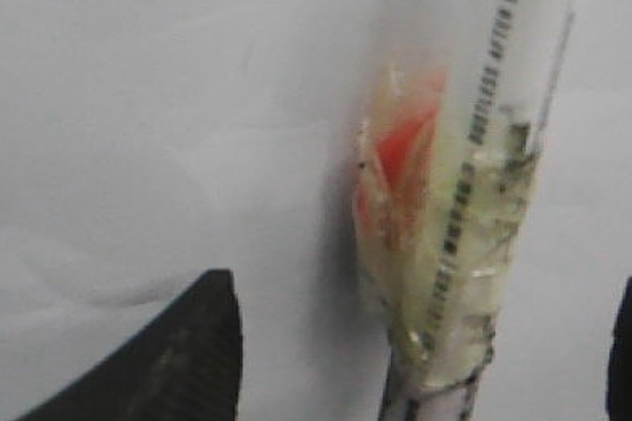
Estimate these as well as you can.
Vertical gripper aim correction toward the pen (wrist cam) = up
